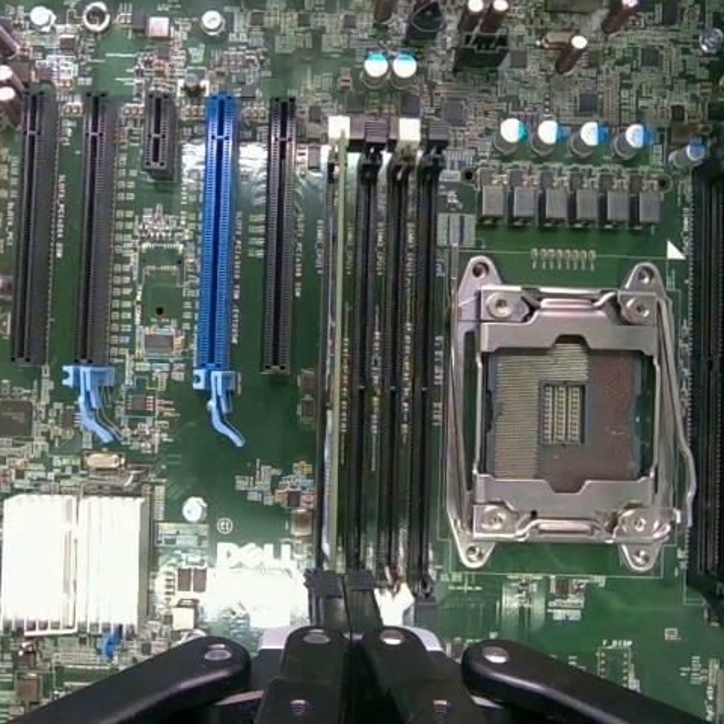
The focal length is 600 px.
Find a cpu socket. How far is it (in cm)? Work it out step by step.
Position in the image: (564, 412)
Opposite edges: (569, 542), (573, 290)
Apparent span = √((573 - 569)² + (542 - 290)²) = 252 px
Physical span ≈ 8.4 cm
Depth = focal length · physical span / apparent span = 600 · 8.4 / 252 = 20.0 cm
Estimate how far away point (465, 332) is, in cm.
19.9
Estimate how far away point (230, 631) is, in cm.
19.8
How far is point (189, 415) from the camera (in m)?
0.20
